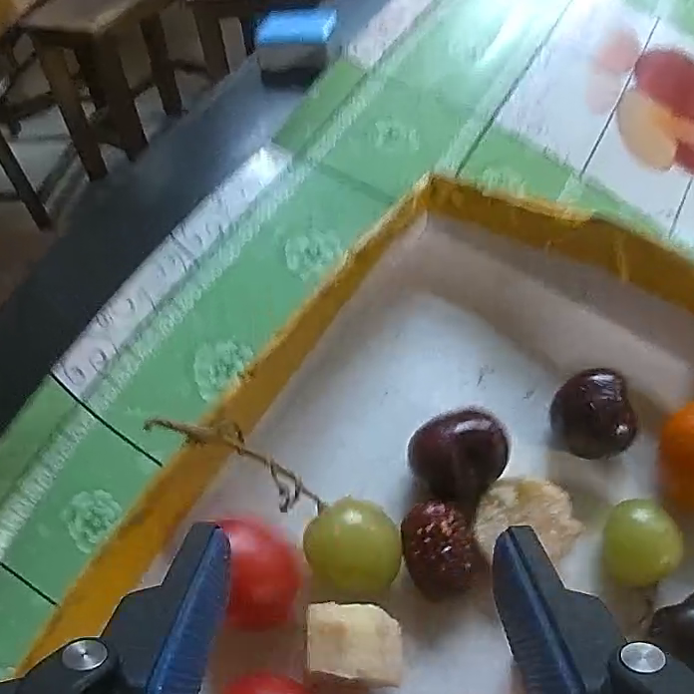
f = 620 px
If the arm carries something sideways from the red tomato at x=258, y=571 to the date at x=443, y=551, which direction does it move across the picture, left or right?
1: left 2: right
2
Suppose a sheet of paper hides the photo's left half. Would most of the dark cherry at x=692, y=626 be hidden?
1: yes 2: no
2
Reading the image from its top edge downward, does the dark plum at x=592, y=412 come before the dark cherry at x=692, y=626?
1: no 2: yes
2
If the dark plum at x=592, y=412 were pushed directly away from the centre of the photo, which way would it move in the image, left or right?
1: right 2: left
1
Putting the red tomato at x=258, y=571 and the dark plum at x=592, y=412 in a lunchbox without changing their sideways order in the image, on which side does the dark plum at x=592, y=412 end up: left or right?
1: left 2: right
2
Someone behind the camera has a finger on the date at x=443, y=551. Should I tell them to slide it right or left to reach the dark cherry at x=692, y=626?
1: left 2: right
2
